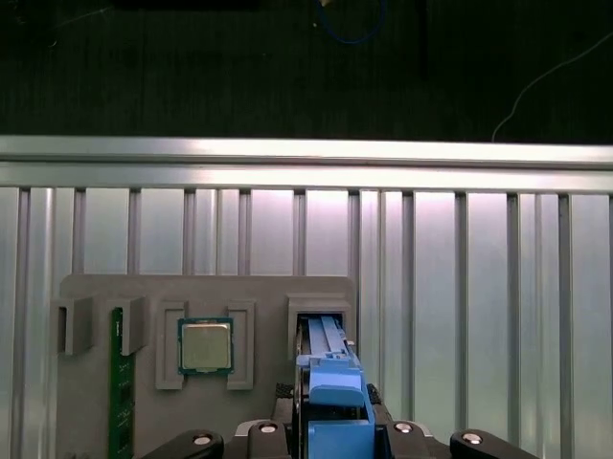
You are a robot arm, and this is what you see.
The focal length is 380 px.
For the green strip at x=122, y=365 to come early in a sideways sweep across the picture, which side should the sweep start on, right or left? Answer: Left.
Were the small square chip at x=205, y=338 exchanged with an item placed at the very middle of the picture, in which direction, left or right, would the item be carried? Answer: Left.
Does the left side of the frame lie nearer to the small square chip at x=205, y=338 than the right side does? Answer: Yes.
